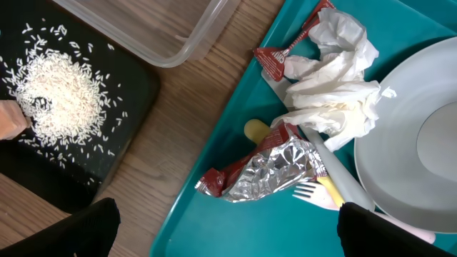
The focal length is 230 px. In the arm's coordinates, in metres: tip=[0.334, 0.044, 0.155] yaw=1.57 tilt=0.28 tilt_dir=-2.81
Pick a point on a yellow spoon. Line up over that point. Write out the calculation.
Yellow spoon: pixel (254, 130)
Going straight down, the gripper lands at: (242, 133)
Offset right in the picture ≈ 0.012 m
Offset up in the picture ≈ 0.005 m
Picture right, in the arm's axes = (cos(yaw), sin(yaw)) = (cos(1.57), sin(1.57)) = (0.001, 1.000)
Picture up, in the arm's axes = (-sin(yaw), cos(yaw)) = (-1.000, 0.001)
Move = offset right * picture right + offset up * picture up = 0.012 * (0.001, 1.000) + 0.005 * (-1.000, 0.001) = (-0.005, 0.012) m
Goal = tip + move = (0.334, 0.044) + (-0.005, 0.012) = (0.329, 0.056) m
Length of the move = sqrt((-0.005)^2 + 0.012^2) = 0.013 m
Lined up before the move (within 0.02 m)? 0.013 < 0.02, so yes
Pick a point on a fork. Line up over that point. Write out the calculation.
Fork: pixel (310, 193)
Going straight down, the gripper lands at: (242, 133)
Offset right in the picture ≈ 0.073 m
Offset up in the picture ≈ -0.062 m
Picture right, in the arm's axes = (cos(yaw), sin(yaw)) = (cos(1.57), sin(1.57)) = (0.001, 1.000)
Picture up, in the arm's axes = (-sin(yaw), cos(yaw)) = (-1.000, 0.001)
Move = offset right * picture right + offset up * picture up = 0.073 * (0.001, 1.000) + (-0.062) * (-1.000, 0.001) = (0.062, 0.073) m
Goal = tip + move = (0.334, 0.044) + (0.062, 0.073) = (0.396, 0.117) m
Length of the move = sqrt(0.062^2 + 0.073^2) = 0.096 m
Lined up before the move (within 0.02 m)? 0.096 >= 0.02, so no
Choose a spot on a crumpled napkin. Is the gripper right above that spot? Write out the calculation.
Crumpled napkin: pixel (335, 93)
Going straight down, the gripper lands at: (242, 133)
Offset right in the picture ≈ 0.073 m
Offset up in the picture ≈ 0.046 m
Picture right, in the arm's axes = (cos(yaw), sin(yaw)) = (cos(1.57), sin(1.57)) = (0.001, 1.000)
Picture up, in the arm's axes = (-sin(yaw), cos(yaw)) = (-1.000, 0.001)
Move = offset right * picture right + offset up * picture up = 0.073 * (0.001, 1.000) + 0.046 * (-1.000, 0.001) = (-0.046, 0.073) m
Goal = tip + move = (0.334, 0.044) + (-0.046, 0.073) = (0.288, 0.117) m
Length of the move = sqrt((-0.046)^2 + 0.073^2) = 0.086 m
Lined up (within 0.02 m)? 0.086 >= 0.02, so no
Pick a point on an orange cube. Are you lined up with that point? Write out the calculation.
Orange cube: pixel (11, 117)
Going straight down, the gripper lands at: (242, 133)
Offset right in the picture ≈ -0.258 m
Offset up in the picture ≈ 0.015 m
Picture right, in the arm's axes = (cos(yaw), sin(yaw)) = (cos(1.57), sin(1.57)) = (0.001, 1.000)
Picture up, in the arm's axes = (-sin(yaw), cos(yaw)) = (-1.000, 0.001)
Move = offset right * picture right + offset up * picture up = -0.258 * (0.001, 1.000) + 0.015 * (-1.000, 0.001) = (-0.015, -0.258) m
Goal = tip + move = (0.334, 0.044) + (-0.015, -0.258) = (0.319, -0.214) m
Length of the move = sqrt((-0.015)^2 + (-0.258)^2) = 0.258 m
Lined up (within 0.02 m)? 0.258 >= 0.02, so no
